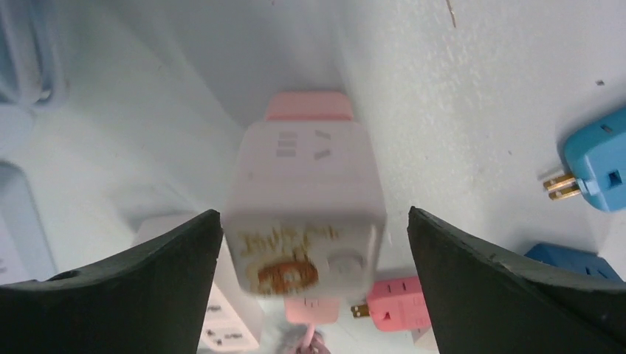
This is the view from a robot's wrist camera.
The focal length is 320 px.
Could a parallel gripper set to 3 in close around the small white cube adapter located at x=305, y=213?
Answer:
yes
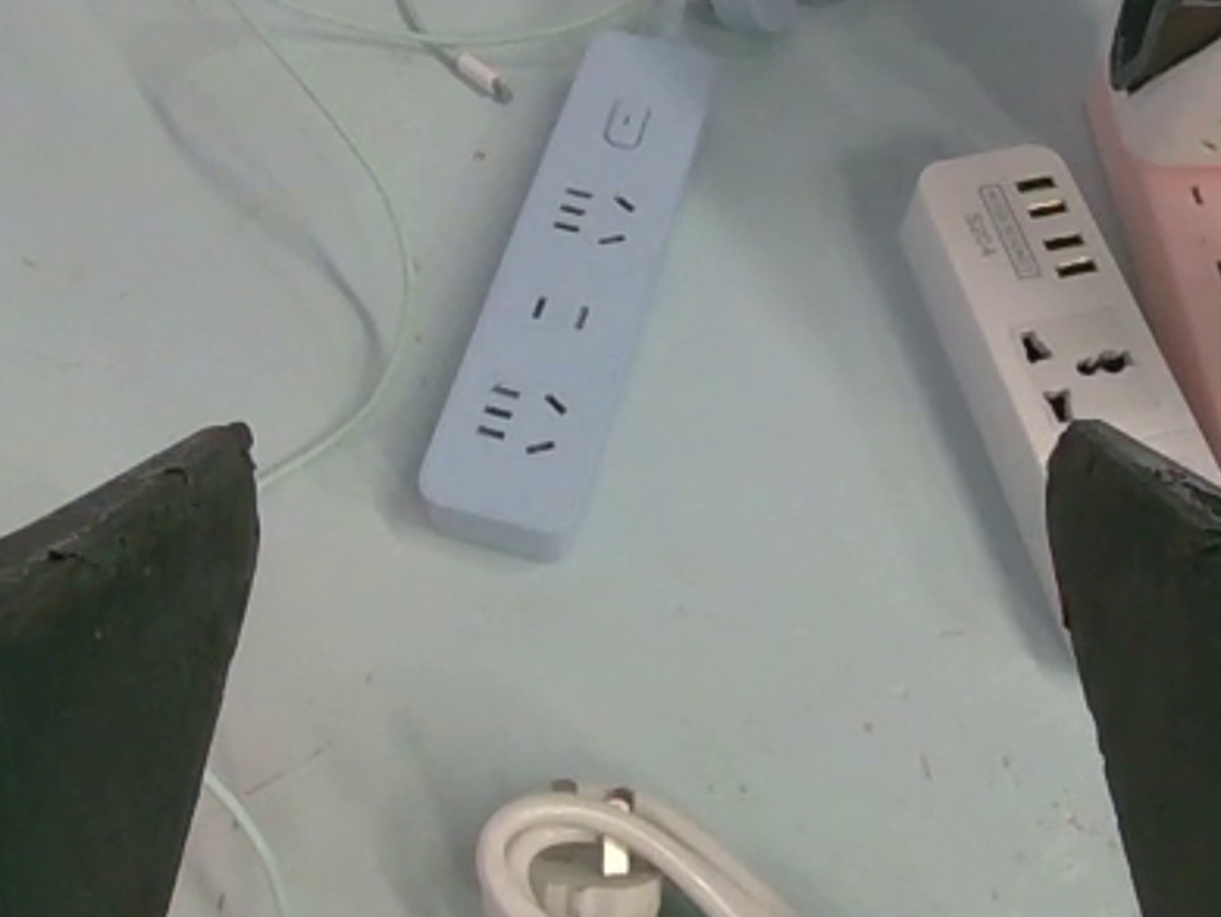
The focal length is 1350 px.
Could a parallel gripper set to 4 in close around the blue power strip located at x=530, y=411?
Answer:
yes
